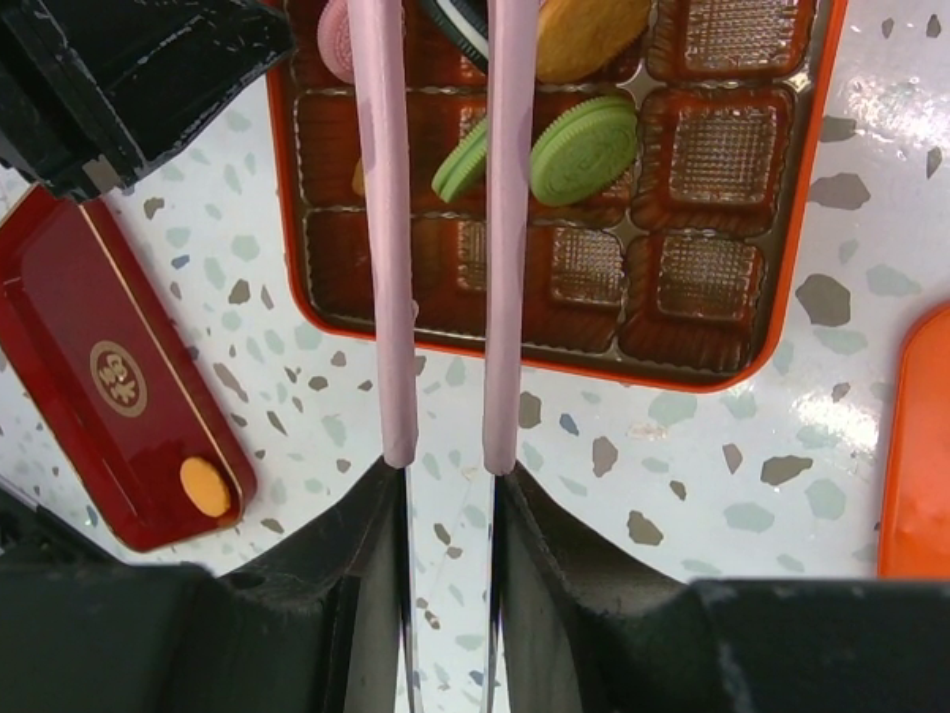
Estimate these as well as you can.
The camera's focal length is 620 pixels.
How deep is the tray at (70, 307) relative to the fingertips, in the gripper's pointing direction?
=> roughly 9in
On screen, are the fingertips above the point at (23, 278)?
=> no
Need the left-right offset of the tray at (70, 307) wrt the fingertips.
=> left 10in
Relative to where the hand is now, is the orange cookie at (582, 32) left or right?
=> right
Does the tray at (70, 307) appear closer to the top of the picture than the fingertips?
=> yes
